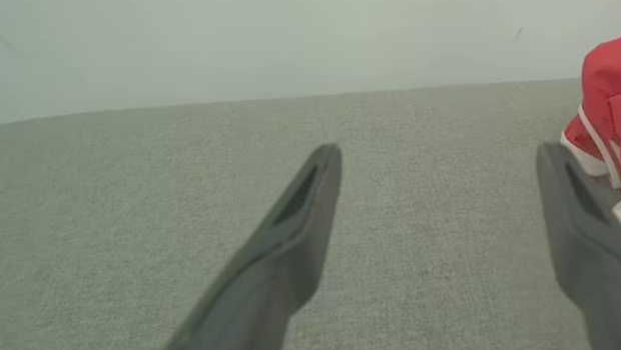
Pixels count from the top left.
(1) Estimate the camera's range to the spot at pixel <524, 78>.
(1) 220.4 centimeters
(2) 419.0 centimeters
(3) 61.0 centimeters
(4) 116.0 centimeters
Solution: 3
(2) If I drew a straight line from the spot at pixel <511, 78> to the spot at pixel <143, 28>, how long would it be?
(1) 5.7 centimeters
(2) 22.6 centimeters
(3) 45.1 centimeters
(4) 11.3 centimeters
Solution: 3
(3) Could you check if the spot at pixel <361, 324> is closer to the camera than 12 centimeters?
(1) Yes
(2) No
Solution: 2
